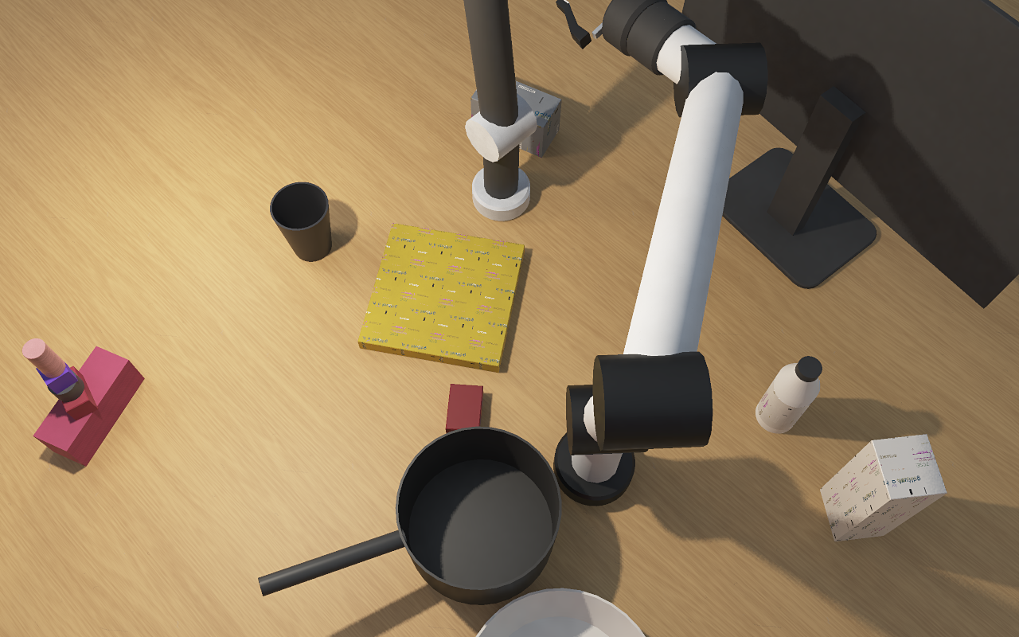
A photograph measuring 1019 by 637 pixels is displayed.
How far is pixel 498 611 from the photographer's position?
1.120m

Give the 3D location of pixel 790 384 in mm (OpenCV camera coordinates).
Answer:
(355, 84, 1166)

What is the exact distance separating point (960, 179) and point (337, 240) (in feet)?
2.829

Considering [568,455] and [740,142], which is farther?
[740,142]

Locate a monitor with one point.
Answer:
(881, 133)

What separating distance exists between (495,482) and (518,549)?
94mm

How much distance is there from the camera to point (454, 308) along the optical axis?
1.333 metres

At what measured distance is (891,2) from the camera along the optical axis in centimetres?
105.1

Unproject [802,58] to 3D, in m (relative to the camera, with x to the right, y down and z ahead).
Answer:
(0.387, -0.343, 1.216)

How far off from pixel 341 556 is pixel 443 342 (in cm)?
35.6

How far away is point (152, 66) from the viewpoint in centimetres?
156.7

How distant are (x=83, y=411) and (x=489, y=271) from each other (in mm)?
581

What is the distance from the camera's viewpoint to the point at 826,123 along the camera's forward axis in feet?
3.967

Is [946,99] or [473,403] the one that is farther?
[473,403]

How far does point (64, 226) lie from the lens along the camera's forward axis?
1.419 metres

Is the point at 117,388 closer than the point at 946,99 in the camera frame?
No

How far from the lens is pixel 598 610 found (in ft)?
3.729

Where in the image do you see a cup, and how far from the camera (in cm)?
[302, 213], 138.2 cm

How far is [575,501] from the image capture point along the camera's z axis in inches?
48.12
